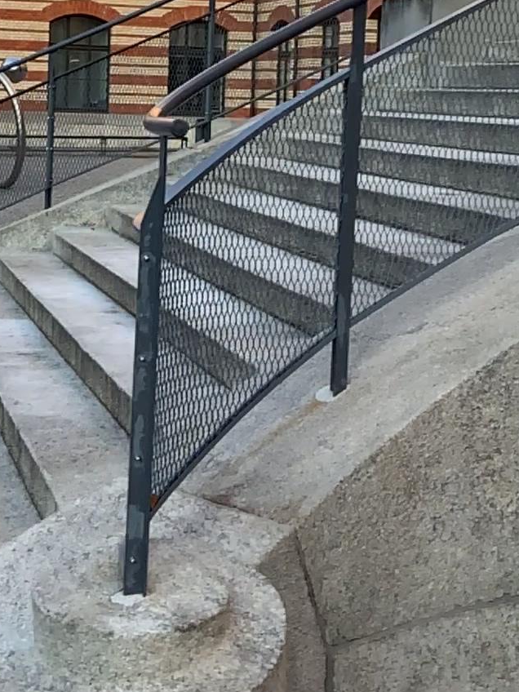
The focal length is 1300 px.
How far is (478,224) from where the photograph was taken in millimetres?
3524

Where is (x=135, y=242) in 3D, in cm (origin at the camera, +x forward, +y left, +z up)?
(266, 25, 21)

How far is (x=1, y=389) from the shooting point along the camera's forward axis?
15.3 feet

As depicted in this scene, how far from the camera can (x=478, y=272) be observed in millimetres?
3621

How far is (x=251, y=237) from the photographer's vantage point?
10.0 feet

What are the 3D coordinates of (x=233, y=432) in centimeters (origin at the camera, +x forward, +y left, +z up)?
(318, 6, -21)

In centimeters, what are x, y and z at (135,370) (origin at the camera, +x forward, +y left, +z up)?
(243, 23, -5)

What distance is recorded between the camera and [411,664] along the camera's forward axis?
10.6ft

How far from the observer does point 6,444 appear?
4.18 metres

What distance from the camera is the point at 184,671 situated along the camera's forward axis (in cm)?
234

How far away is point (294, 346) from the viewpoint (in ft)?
10.5

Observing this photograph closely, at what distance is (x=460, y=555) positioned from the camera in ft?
10.7
